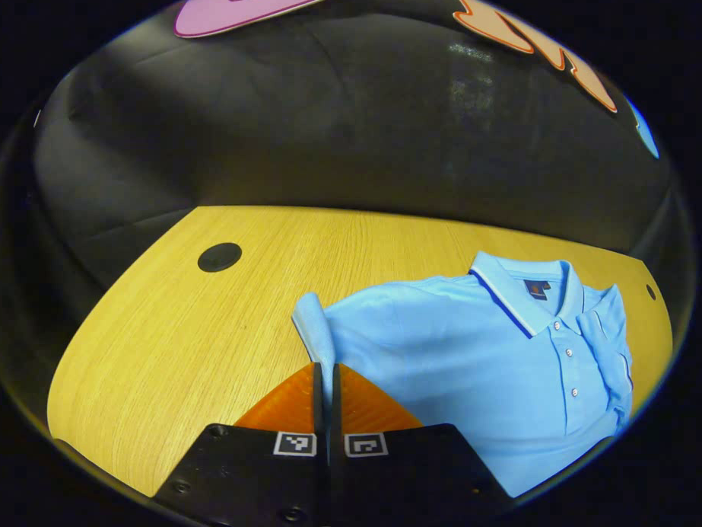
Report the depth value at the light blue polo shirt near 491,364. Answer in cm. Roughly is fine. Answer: about 15cm
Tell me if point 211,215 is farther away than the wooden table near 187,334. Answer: yes
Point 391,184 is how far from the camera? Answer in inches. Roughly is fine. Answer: about 11in
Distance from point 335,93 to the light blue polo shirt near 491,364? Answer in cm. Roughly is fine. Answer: about 32cm
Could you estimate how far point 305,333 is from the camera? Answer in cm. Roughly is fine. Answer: about 16cm
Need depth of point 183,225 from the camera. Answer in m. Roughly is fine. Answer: about 0.29m
